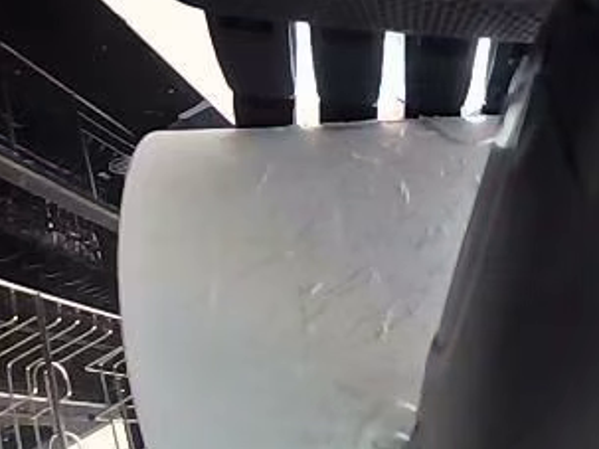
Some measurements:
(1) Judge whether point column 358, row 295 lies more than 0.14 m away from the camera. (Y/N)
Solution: N
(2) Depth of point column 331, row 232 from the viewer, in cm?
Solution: Estimated at 10.8 cm.
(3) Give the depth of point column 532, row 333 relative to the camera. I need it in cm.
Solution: Point column 532, row 333 sits about 5.5 cm away.
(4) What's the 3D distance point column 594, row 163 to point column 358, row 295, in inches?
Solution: roughly 2.4 in
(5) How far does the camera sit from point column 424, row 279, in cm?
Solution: It's about 10.2 cm away.
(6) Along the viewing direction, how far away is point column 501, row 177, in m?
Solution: Roughly 0.059 m from the viewpoint.
